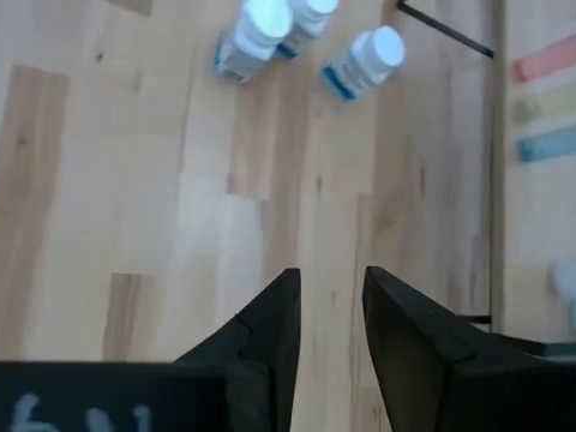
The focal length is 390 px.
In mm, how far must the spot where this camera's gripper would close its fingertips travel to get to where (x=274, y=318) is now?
39

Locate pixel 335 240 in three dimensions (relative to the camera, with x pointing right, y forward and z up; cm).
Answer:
(5.3, 42.8, -2.7)

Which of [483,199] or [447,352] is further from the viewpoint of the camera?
[483,199]

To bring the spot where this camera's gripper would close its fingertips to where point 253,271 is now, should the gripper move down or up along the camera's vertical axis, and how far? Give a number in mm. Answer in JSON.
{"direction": "down", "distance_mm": 34}

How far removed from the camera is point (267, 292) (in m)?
0.09

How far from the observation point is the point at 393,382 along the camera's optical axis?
81mm

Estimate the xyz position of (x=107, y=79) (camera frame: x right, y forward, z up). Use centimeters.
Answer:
(-15.1, 33.1, 11.4)

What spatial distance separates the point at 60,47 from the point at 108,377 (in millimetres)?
358

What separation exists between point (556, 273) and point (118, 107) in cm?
42.8

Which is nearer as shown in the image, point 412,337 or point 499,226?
point 412,337

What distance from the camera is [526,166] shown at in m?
0.36

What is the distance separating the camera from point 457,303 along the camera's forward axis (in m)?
0.51

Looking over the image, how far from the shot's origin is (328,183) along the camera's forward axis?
0.43 metres

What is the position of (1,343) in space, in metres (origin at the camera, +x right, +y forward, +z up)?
(-0.205, 0.283, -0.092)

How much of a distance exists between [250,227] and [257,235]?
0.036 feet

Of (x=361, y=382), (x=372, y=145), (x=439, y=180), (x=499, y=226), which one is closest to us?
(x=499, y=226)

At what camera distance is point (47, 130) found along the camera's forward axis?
307 millimetres

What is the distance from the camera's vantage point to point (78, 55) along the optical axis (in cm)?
32.2

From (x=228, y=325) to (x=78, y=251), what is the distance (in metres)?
0.28

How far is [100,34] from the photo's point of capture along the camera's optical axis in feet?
1.09

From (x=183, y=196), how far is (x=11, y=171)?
4.98 inches

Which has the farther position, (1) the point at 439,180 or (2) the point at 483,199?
(2) the point at 483,199

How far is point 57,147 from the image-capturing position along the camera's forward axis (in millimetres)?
310

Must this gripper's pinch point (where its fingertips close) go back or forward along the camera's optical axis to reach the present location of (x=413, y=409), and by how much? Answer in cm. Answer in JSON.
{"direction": "back", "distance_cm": 3.8}

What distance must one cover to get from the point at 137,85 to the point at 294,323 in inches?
12.73

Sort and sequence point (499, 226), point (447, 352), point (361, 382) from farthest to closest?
point (361, 382), point (499, 226), point (447, 352)

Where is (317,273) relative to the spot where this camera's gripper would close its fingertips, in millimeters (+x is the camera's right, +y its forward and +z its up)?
(17, 305, -41)
